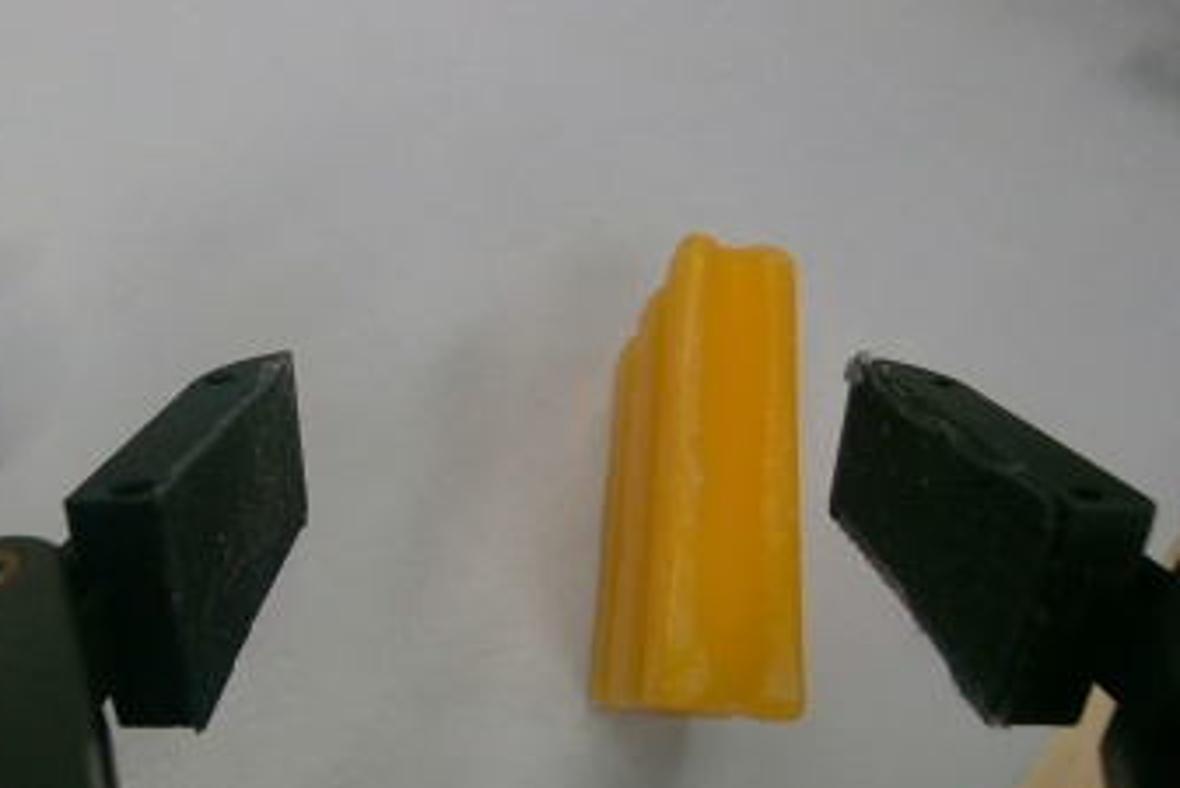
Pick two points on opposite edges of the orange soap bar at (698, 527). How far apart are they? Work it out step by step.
True size ≈ 10.6 cm
Endpoints: (698, 236), (698, 712)
Size in the image = 712 - 236 = 476 px
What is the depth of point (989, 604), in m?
0.078
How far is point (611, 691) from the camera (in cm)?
18.0
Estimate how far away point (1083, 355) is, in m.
0.264
